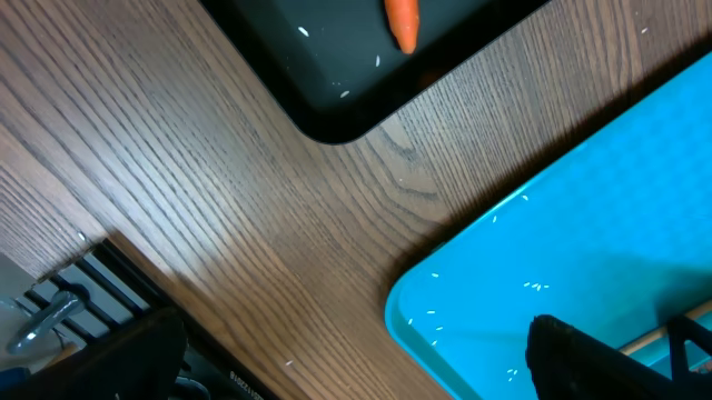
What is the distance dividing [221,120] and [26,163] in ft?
0.39

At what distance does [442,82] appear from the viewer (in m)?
0.23

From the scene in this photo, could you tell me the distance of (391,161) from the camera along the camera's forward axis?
24.4 cm

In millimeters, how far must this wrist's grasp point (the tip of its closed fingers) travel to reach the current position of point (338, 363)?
241

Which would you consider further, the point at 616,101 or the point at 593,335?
the point at 593,335

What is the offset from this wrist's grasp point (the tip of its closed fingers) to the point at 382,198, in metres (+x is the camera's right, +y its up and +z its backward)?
(0.018, 0.036, -0.158)

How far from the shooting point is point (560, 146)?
0.843 feet

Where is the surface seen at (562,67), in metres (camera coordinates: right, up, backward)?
(0.134, 0.088, -0.234)

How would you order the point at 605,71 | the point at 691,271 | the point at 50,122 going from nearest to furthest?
the point at 50,122, the point at 605,71, the point at 691,271

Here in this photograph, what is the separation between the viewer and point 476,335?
0.31 m

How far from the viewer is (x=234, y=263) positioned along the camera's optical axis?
258mm

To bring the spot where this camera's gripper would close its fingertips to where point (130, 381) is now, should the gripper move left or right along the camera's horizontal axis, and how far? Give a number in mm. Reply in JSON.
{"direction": "left", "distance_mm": 47}

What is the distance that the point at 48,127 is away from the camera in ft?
0.67

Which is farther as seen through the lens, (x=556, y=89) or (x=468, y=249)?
(x=468, y=249)

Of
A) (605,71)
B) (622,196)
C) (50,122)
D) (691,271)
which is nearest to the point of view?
(50,122)

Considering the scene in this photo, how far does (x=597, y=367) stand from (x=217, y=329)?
27.0cm

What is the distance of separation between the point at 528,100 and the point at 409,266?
14.4cm

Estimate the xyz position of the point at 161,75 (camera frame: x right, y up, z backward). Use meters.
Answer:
(-0.111, 0.072, -0.203)

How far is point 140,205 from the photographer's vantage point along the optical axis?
0.23 m

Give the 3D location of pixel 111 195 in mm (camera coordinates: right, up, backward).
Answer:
(-155, 4, -226)

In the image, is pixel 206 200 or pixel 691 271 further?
pixel 691 271

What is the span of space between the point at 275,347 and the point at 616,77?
0.32m

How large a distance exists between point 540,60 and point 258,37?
0.572 feet

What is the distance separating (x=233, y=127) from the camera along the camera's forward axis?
22.0cm

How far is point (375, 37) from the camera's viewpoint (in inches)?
8.17

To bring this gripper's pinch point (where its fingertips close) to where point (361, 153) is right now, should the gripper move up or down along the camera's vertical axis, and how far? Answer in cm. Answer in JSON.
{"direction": "up", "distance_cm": 6.5}

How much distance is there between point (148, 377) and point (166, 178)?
0.564ft
